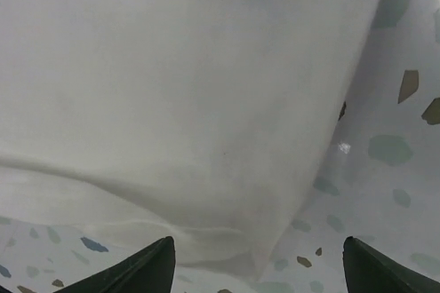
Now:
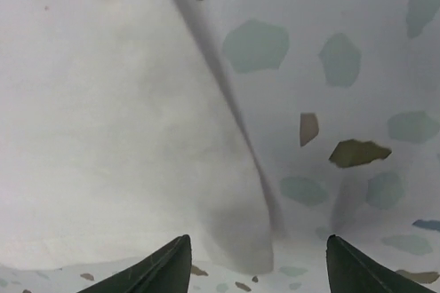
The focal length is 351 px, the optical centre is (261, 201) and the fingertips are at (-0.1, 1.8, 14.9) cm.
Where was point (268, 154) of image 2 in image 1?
[365, 112]
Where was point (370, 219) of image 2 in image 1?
out of view
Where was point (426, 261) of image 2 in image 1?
out of view
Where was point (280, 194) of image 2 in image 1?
[366, 154]
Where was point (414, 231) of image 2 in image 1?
out of view
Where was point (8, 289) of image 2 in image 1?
[36, 280]
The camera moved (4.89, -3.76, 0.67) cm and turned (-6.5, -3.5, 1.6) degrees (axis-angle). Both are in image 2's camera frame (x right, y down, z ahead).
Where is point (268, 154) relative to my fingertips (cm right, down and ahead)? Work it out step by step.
In image 1: (365, 112)
Lens distortion: small
Without the rotation = (365, 112) rotated by (6.5, 3.5, -1.6) degrees = (390, 62)
Shift in x = 390 - 268 = 122 px
Pixels from centre = 390 - 261 = 129 px
Depth = (focal length × move right - pixels from centre × move ahead) / shift = (351 × 4.89 - 129 × 0.67) / 122 = (1716.39 - 86.43) / 122 = 1629.96 / 122 = 13.4 cm
Right of the camera = (x - centre x) × depth / focal length = (268 - 261) × 13.4 / 351 = 0.3 cm
Down from the camera = (y - centre y) × depth / focal length = (154 - 201) × 13.4 / 351 = -1.8 cm
From the fingertips = (right, down, depth) - fingertips = (0.3, -1.8, 13.4) - (-0.1, 1.8, 14.9) = (0.4, -3.6, -1.5) cm
Between the fingers? no
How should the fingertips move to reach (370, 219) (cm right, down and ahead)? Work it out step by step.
In image 1: out of view, so can't triangulate
Depth by eye ≈ 14.3 cm
Right of the camera = (x - centre x) × depth / focal length = (370 - 261) × 14.3 / 351 = 4.4 cm
Down from the camera = (y - centre y) × depth / focal length = (219 - 201) × 14.3 / 351 = 0.7 cm
From the fingertips = (right, down, depth) - fingertips = (4.4, 0.7, 14.3) - (-0.1, 1.8, 14.9) = (4.5, -1.1, -0.6) cm
Between the fingers? maybe
